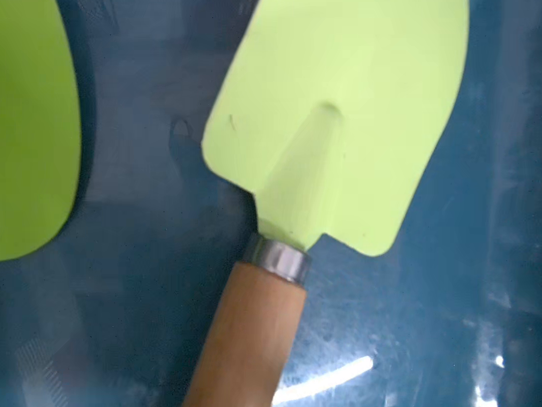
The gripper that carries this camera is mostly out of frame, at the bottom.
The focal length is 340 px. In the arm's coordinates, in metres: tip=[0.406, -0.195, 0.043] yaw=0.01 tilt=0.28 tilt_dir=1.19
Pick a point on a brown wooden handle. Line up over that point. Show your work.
Brown wooden handle: pixel (233, 363)
Going straight down, the gripper lands at: (231, 403)
Error right in the picture ≈ 0.000 m
Error up in the picture ≈ 0.016 m
Picture right, in the arm's axes = (cos(yaw), sin(yaw)) = (cos(0.01), sin(0.01)) = (1.000, 0.010)
Picture up, in the arm's axes = (-sin(yaw), cos(yaw)) = (-0.010, 1.000)
Move = error right * picture right + error up * picture up = 0.000 * (1.000, 0.010) + 0.016 * (-0.010, 1.000) = (0.000, 0.016) m
Goal = tip + move = (0.406, -0.195) + (0.000, 0.016) = (0.406, -0.179) m
Length of the move = sqrt(0.000^2 + 0.016^2) = 0.016 m
Lined up before moving (within 0.02 m)? 0.016 < 0.02, so yes
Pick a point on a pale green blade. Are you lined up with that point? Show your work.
Pale green blade: pixel (337, 78)
Going straight down, the gripper lands at: (231, 403)
Error right in the picture ≈ 0.031 m
Error up in the picture ≈ 0.084 m
Picture right, in the arm's axes = (cos(yaw), sin(yaw)) = (cos(0.01), sin(0.01)) = (1.000, 0.010)
Picture up, in the arm's axes = (-sin(yaw), cos(yaw)) = (-0.010, 1.000)
Move = error right * picture right + error up * picture up = 0.031 * (1.000, 0.010) + 0.084 * (-0.010, 1.000) = (0.030, 0.084) m
Goal = tip + move = (0.406, -0.195) + (0.030, 0.084) = (0.436, -0.111) m
Length of the move = sqrt(0.030^2 + 0.084^2) = 0.089 m
Lined up (within 0.02 m)? 0.089 >= 0.02, so no
